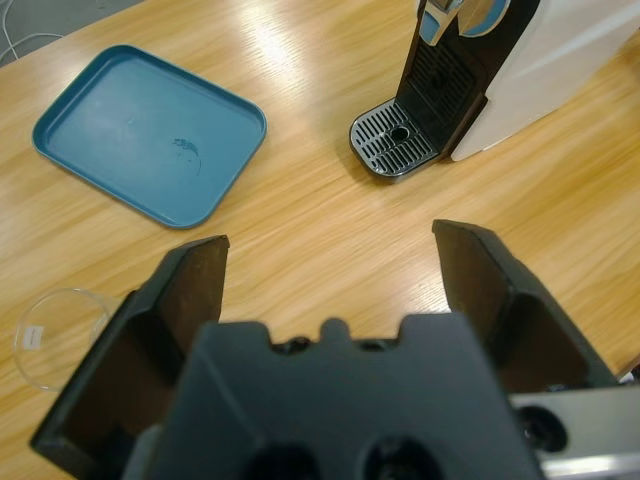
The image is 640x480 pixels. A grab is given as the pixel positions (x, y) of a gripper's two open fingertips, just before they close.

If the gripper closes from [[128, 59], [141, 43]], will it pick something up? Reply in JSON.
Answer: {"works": false, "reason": "off_balance"}

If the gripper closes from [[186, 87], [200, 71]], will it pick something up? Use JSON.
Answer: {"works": true}

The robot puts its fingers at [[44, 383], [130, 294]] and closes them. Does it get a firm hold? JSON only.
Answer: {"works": true}

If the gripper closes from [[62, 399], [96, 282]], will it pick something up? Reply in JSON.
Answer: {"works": true}

